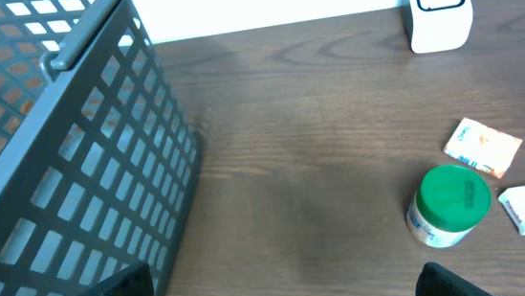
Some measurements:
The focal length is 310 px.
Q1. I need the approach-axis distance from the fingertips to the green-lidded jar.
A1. 18.6 cm

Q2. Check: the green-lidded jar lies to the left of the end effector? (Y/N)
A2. N

